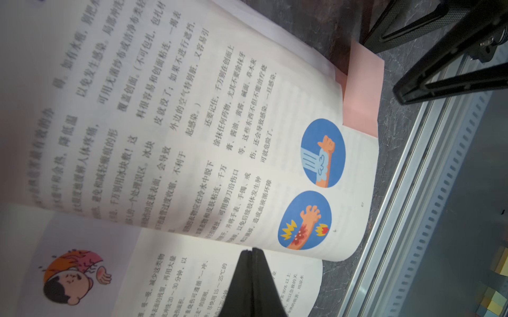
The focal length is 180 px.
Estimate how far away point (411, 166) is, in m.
0.235
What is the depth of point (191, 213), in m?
0.116
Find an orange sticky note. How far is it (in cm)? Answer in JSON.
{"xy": [366, 74], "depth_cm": 16.9}
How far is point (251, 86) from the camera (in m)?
0.119
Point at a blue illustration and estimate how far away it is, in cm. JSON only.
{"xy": [305, 222], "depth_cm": 14.2}
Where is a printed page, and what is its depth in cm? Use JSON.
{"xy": [172, 126], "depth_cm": 10.3}
